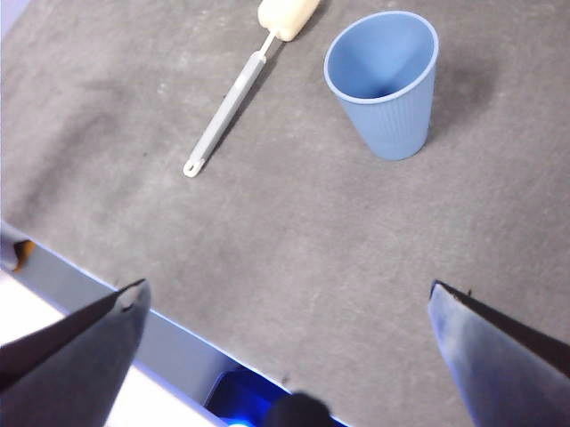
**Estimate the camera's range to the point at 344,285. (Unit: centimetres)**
About 34.9cm

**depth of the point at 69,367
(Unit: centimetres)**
About 8.8cm

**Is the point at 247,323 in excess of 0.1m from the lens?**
Yes

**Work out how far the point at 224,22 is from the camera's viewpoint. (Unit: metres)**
About 0.541m

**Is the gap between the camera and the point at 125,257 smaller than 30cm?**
No

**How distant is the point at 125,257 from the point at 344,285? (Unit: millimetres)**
About 250mm

